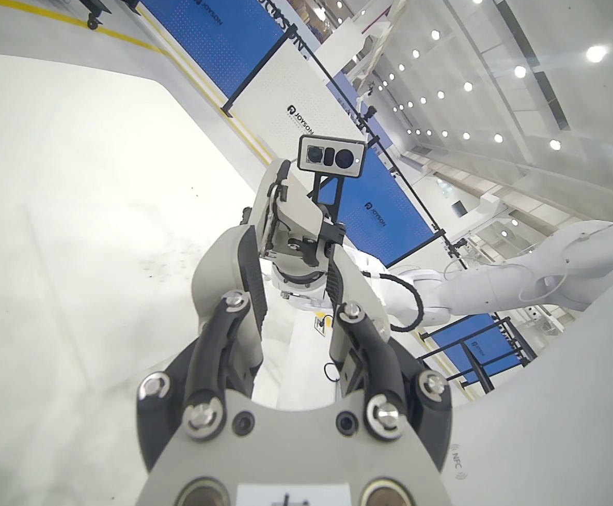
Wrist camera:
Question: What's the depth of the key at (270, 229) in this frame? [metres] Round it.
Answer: 0.15

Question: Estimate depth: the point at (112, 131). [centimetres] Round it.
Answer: 36

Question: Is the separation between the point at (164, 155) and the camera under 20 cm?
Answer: nope

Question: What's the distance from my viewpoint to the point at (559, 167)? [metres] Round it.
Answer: 4.20

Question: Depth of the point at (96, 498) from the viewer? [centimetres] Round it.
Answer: 16

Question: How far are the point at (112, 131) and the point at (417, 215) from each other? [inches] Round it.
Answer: 125

